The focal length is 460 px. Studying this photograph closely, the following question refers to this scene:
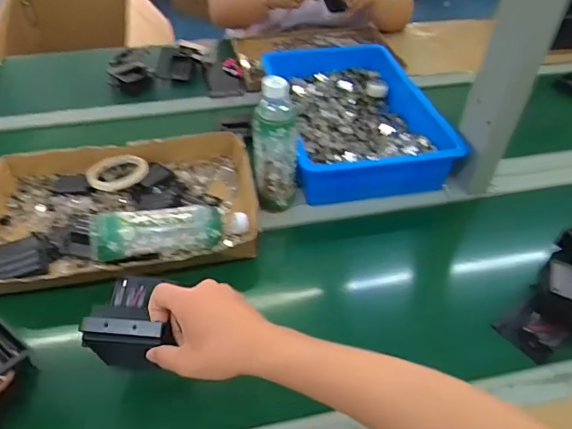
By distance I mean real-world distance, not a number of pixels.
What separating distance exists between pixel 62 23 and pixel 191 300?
5.577 ft

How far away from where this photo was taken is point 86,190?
76.9cm

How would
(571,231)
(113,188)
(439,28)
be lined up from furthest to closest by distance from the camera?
(439,28) → (113,188) → (571,231)

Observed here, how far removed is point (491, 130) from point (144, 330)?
1.932 ft

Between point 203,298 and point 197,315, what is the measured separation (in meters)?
0.018

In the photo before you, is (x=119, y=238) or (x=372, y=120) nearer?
(x=119, y=238)

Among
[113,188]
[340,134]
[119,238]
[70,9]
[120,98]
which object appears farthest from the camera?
[70,9]

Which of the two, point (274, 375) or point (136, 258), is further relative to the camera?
point (136, 258)

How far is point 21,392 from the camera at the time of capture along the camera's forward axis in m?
0.567

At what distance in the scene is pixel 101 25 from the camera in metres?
1.788

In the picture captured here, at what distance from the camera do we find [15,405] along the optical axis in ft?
1.844

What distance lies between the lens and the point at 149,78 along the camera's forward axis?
1073mm

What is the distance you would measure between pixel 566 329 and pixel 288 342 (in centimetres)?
40.8

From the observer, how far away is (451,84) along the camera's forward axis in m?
1.062

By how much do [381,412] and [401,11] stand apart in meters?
1.178

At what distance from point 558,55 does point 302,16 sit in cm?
71.5

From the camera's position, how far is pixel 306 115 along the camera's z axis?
0.903 metres

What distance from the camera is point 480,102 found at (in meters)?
0.708

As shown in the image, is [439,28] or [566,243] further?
[439,28]

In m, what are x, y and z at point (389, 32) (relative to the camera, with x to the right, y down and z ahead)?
(0.301, -0.529, 1.336)

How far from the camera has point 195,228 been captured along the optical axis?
65.0 cm

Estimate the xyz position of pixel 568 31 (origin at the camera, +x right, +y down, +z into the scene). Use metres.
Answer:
(0.801, -0.518, 1.312)

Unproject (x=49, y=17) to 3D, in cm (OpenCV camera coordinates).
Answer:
(-88.1, -73.4, 169.9)
